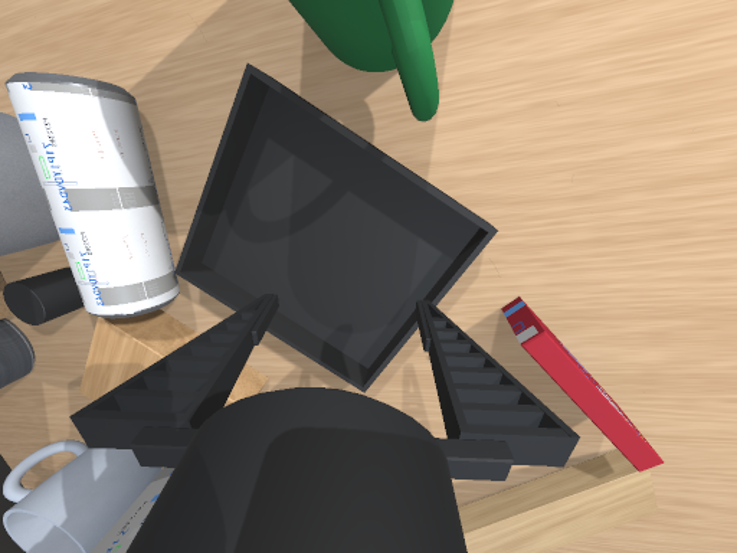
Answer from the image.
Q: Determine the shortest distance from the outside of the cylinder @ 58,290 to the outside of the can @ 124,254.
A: 46mm.
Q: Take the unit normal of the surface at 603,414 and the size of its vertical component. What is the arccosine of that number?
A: 0 degrees.
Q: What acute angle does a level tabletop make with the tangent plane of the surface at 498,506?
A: 90 degrees.
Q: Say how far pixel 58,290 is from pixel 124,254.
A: 104mm.
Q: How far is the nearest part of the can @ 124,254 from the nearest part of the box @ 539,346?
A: 222mm.
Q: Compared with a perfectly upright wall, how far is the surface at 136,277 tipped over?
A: 33 degrees.
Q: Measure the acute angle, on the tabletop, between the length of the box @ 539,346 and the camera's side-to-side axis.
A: 45 degrees.
